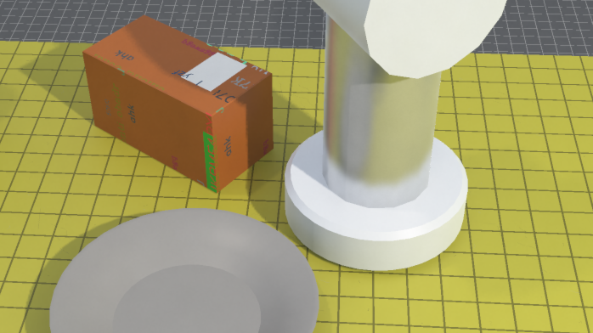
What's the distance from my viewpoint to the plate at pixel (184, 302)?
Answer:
It's roughly 61.5 cm from the lens.
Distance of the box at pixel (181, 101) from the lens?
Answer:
Approximately 66.7 cm.
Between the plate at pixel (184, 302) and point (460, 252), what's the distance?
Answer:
Straight line: 18.6 cm.
